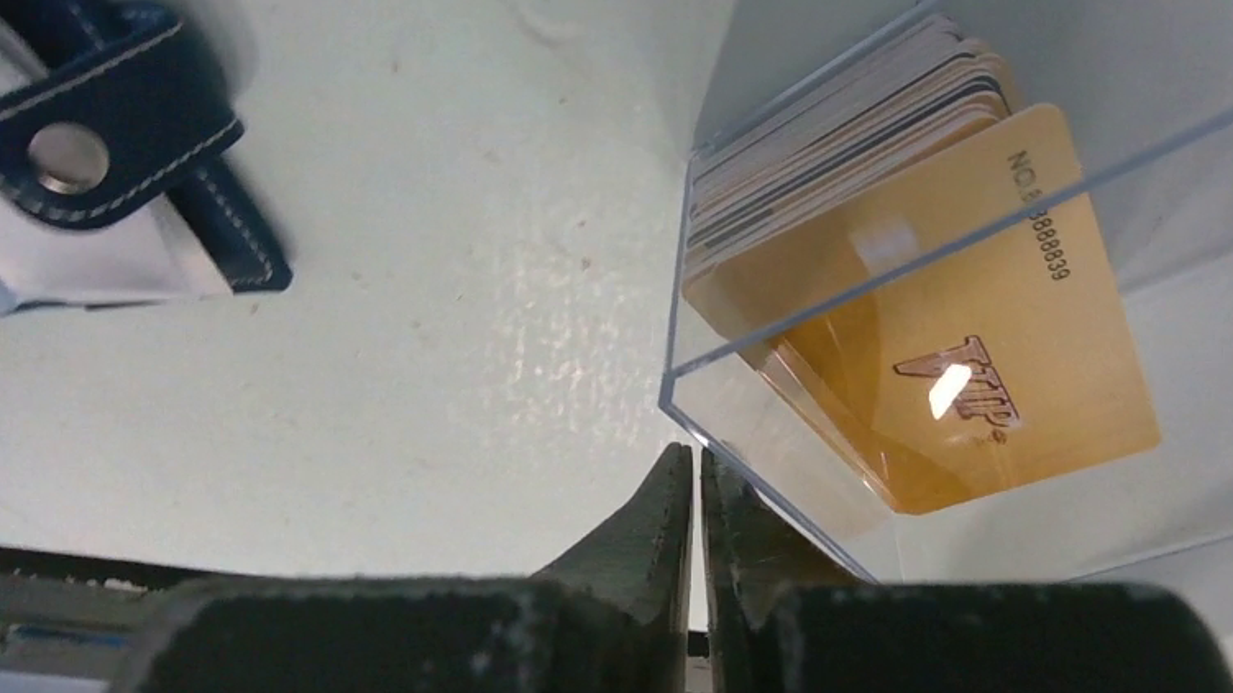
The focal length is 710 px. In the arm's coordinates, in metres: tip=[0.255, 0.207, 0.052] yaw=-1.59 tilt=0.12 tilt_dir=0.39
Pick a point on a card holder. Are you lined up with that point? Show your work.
Card holder: pixel (120, 128)
Going straight down, the gripper lands at: (704, 329)
Offset right in the image ≈ -0.094 m
Offset up in the image ≈ 0.066 m
Image right, in the arm's axes = (cos(yaw), sin(yaw)) = (cos(-1.59), sin(-1.59)) = (-0.019, -1.000)
Image up, in the arm's axes = (-sin(yaw), cos(yaw)) = (1.000, -0.019)
Move = offset right × image right + offset up × image up = -0.094 × (-0.019, -1.000) + 0.066 × (1.000, -0.019) = (0.068, 0.093) m
Goal = tip + move = (0.255, 0.207) + (0.068, 0.093) = (0.323, 0.300) m
Distance to move = √(0.068² + 0.093²) = 0.115 m
Lined up (within 0.02 m)? 0.115 ≥ 0.02, so no
